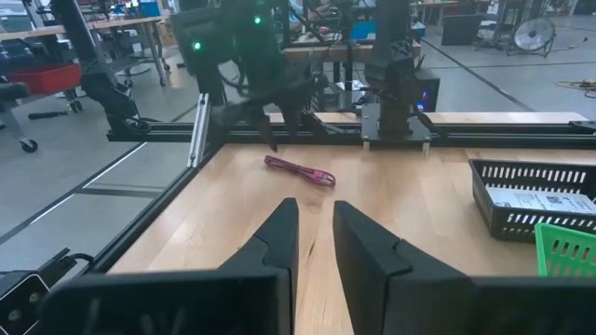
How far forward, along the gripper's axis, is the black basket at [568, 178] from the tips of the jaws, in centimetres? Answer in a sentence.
The forward distance from the fingertips along the gripper's pointing direction to the black basket at [568, 178] is 25.0 centimetres.
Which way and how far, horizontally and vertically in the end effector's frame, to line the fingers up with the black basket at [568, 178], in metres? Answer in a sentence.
To line the gripper up with the black basket at [568, 178] in its own frame, it should move 0.328 metres right and 0.090 metres down.
